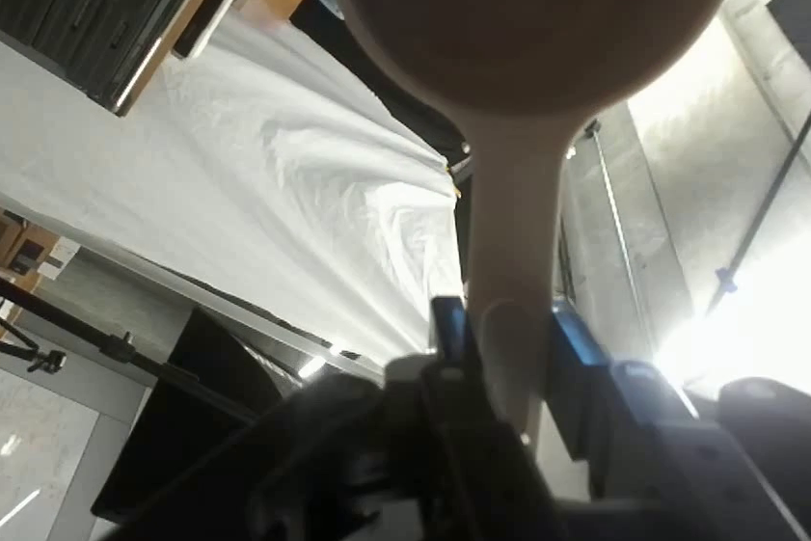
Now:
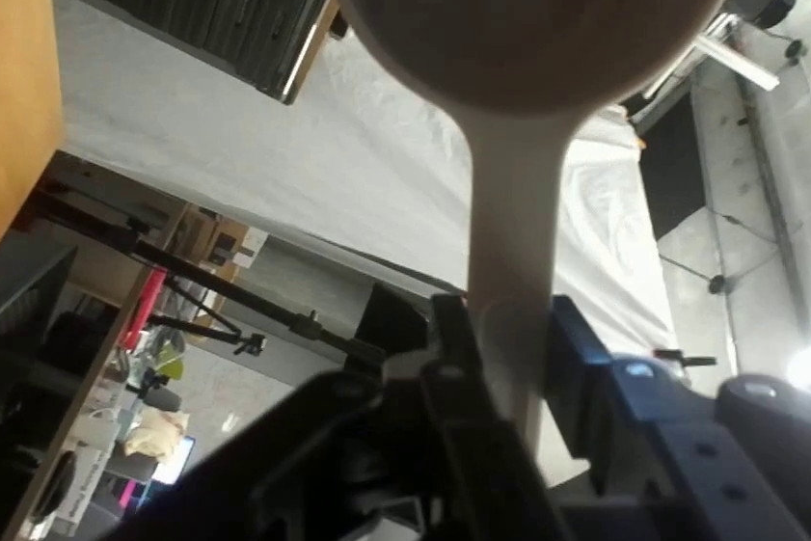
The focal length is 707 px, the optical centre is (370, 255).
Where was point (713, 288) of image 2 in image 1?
hidden
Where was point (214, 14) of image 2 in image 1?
[47, 12]
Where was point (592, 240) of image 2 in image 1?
[407, 279]
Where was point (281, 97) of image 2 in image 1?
[113, 108]
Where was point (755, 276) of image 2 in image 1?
hidden
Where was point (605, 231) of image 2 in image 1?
[419, 272]
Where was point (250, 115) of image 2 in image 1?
[76, 120]
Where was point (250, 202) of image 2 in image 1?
[66, 211]
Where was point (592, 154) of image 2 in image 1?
[413, 198]
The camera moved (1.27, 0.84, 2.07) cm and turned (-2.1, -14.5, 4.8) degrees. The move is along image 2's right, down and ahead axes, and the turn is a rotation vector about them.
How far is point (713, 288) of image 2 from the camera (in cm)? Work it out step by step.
In image 1: hidden, so can't triangulate
Estimated depth ≈ 419.7 cm
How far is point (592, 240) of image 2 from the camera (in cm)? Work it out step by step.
In image 1: (407, 279)
Lens distortion: small
With the camera's turn undone = (407, 279) rotated by (2.1, 14.5, -4.8) degrees = (593, 242)
Disparity in y = 242 − 240 = 2 px, too small to triangulate
Estimated depth ≈ 222.2 cm
